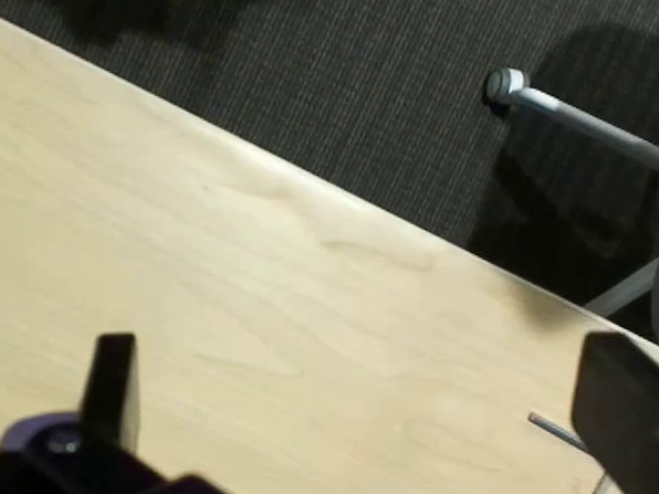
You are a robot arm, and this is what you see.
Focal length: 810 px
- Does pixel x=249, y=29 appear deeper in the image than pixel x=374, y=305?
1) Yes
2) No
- 1
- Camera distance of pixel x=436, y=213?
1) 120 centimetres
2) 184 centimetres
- 1
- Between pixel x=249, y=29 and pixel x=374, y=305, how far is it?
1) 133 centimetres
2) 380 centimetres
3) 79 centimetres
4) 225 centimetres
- 3
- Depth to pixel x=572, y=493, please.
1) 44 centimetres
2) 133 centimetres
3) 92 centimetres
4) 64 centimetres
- 1
